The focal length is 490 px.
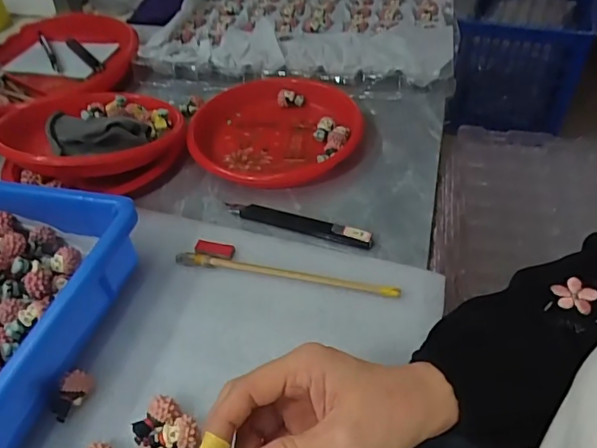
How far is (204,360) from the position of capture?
348 mm

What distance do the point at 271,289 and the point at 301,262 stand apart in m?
0.04

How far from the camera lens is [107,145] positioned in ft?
1.54

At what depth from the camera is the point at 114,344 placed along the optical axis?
1.181ft

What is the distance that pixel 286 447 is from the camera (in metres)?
0.24

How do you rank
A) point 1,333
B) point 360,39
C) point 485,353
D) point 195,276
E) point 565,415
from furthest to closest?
point 360,39 > point 195,276 > point 1,333 > point 485,353 > point 565,415

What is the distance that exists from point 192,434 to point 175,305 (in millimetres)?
115

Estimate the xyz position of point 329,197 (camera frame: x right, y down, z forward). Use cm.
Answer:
(2.9, -2.5, 46.4)

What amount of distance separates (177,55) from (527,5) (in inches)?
75.14

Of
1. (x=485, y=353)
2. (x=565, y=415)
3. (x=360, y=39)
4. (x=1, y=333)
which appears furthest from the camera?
(x=360, y=39)

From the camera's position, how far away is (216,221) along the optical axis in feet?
1.48

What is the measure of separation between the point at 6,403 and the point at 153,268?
0.15m

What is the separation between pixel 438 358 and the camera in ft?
0.91

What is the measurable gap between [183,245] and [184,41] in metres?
0.37

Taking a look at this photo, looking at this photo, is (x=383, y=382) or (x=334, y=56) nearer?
(x=383, y=382)

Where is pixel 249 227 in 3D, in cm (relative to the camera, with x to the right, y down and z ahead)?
(-4.4, 0.3, 44.0)

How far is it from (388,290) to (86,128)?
1.021ft

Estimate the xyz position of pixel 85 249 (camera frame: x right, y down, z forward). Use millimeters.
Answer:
(-182, 22, 418)

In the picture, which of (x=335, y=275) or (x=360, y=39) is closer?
(x=335, y=275)

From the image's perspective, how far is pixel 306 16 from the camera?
0.68 m

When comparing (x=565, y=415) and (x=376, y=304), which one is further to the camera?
(x=376, y=304)

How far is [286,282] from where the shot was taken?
15.22 inches

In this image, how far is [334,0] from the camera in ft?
2.42
